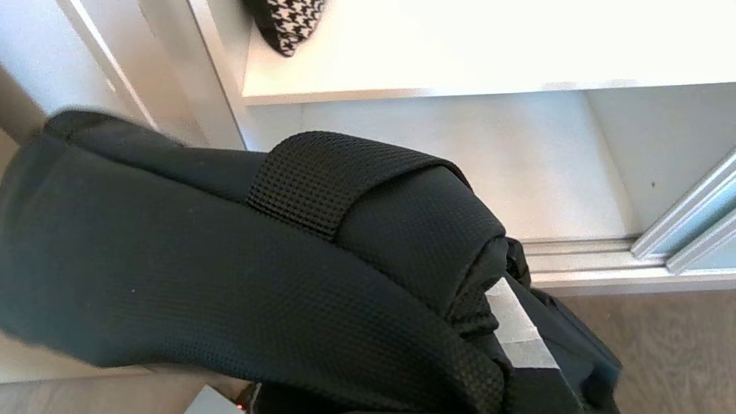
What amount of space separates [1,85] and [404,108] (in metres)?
0.92

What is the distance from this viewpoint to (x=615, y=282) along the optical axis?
951 mm

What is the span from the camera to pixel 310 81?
607mm

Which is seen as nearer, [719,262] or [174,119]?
[174,119]

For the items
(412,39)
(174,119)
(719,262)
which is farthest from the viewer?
(719,262)

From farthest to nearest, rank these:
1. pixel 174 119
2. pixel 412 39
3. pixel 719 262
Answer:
pixel 719 262
pixel 412 39
pixel 174 119

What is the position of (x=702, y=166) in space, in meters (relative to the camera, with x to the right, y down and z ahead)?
(0.580, -0.069, 0.780)

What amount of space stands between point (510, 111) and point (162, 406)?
1086 mm

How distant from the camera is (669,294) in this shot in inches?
38.86

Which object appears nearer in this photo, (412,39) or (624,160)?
(412,39)

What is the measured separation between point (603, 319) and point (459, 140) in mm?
531

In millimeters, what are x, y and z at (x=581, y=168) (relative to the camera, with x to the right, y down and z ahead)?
(518, -92, 1088)

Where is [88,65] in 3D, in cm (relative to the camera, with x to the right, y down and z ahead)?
(-24.9, -12.6, 38.9)

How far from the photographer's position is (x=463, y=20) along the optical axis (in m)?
0.67

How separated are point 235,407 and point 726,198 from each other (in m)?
0.95

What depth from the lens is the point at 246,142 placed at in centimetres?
66.5

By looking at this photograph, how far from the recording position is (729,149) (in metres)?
0.70

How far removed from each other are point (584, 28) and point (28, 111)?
70.8cm

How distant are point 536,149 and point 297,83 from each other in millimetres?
730

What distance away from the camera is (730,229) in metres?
0.79

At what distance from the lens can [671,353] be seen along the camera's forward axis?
3.016ft

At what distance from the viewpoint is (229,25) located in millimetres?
550

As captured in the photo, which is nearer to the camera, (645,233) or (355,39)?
(355,39)
